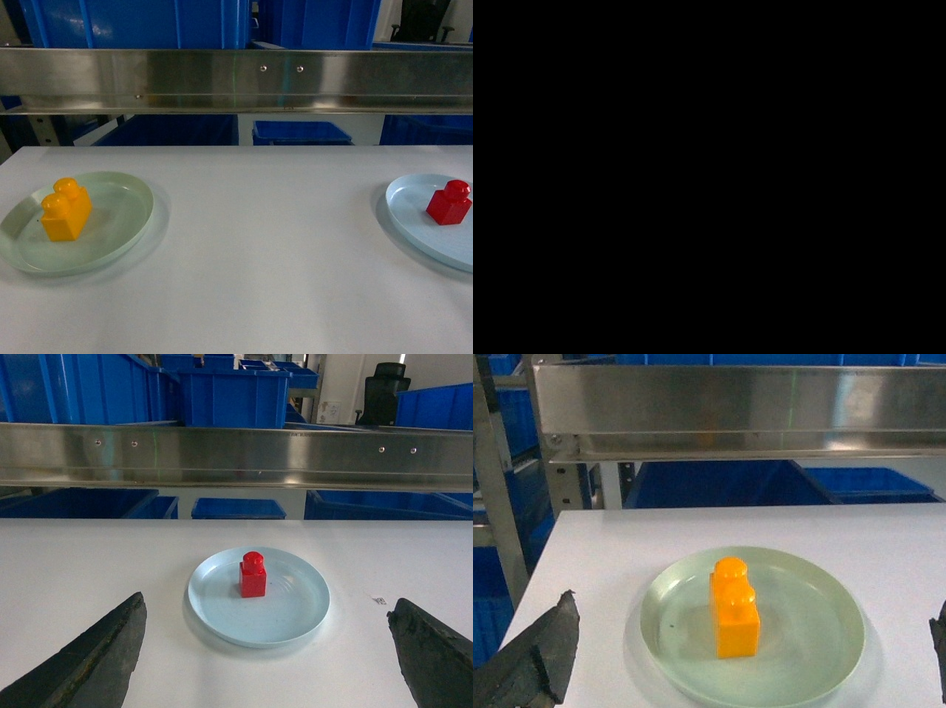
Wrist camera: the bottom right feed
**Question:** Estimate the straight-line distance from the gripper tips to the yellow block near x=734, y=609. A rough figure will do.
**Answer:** 222 millimeters.

